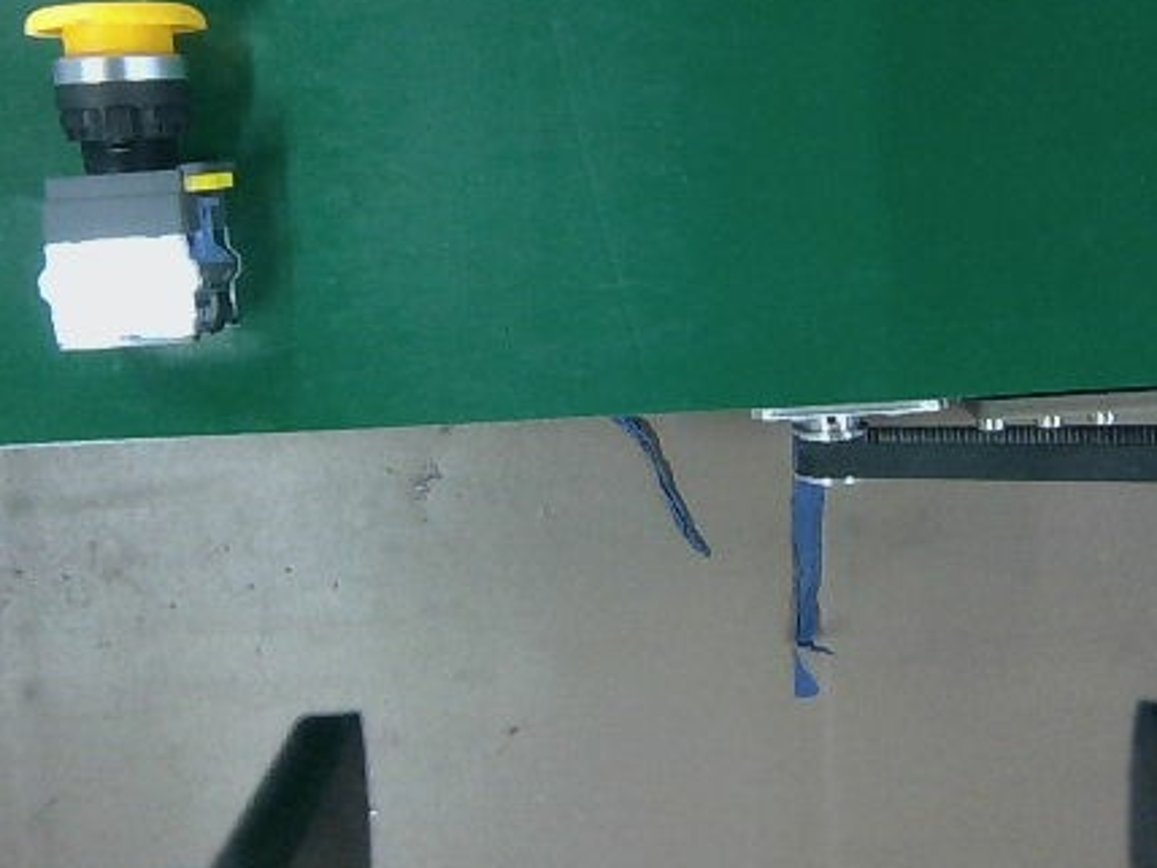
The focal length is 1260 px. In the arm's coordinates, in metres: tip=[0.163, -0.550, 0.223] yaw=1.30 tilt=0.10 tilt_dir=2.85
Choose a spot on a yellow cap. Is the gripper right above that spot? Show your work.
Yellow cap: pixel (112, 28)
Where the gripper would land: (689, 463)
Gap right in the image ≈ -0.134 m
Gap up in the image ≈ 0.119 m
Image right, in the arm's axes = (cos(yaw), sin(yaw)) = (cos(1.30), sin(1.30)) = (0.267, 0.964)
Image up, in the arm's axes = (-sin(yaw), cos(yaw)) = (-0.964, 0.267)
Move = gap right × image right + gap up × image up = -0.134 × (0.267, 0.964) + 0.119 × (-0.964, 0.267) = (-0.150, -0.097) m
New position = tip + move = (0.163, -0.550) + (-0.150, -0.097) = (0.013, -0.647) m
Distance to move = √((-0.150)² + (-0.097)²) = 0.179 m
Lined up (within 0.02 m)? 0.179 ≥ 0.02, so no
